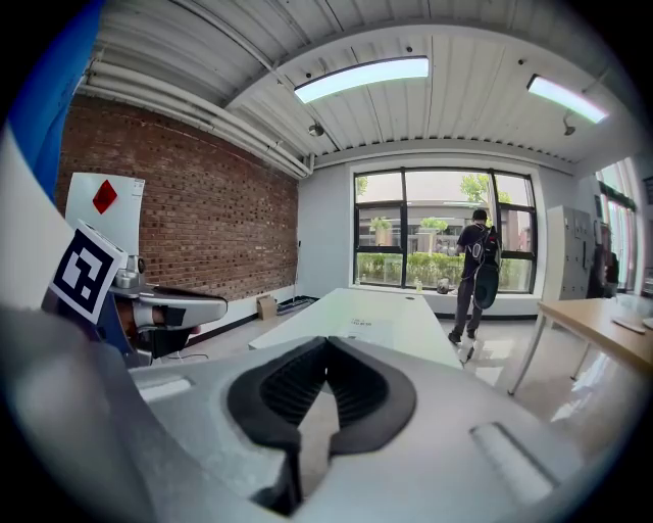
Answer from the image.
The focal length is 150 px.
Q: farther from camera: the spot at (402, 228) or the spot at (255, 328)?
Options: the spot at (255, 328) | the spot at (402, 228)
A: the spot at (402, 228)
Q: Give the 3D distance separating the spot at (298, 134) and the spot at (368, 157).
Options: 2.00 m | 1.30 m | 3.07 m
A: 1.30 m
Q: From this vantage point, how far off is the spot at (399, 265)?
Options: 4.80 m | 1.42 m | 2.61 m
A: 2.61 m
